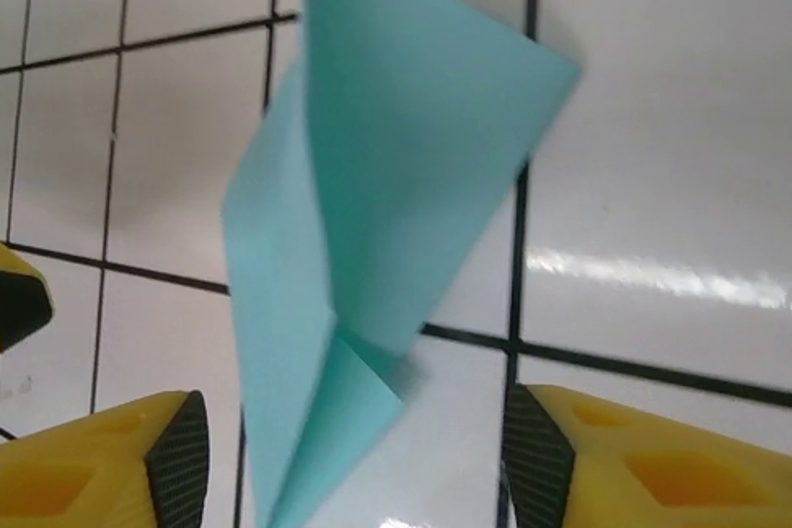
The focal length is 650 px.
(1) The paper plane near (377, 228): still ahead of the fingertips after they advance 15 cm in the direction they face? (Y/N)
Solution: N.
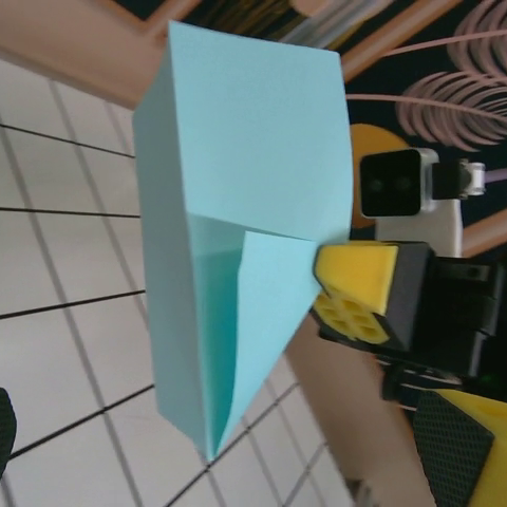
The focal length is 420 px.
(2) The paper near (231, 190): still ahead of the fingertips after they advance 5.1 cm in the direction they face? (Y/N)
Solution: Y.
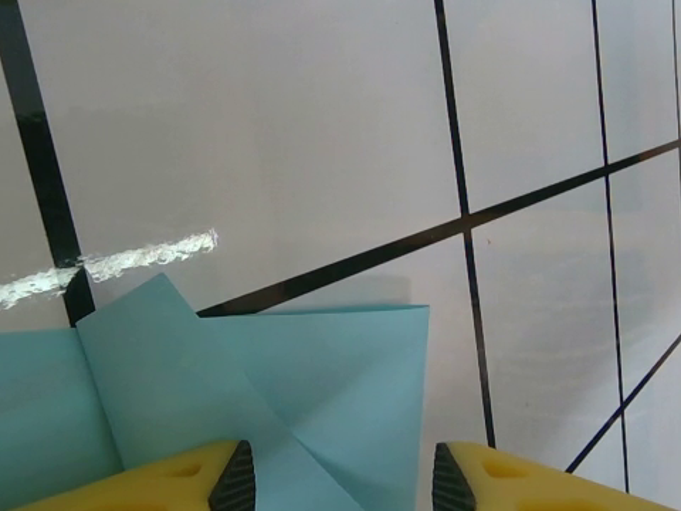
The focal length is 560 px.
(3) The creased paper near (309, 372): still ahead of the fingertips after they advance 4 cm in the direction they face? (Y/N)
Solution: N.
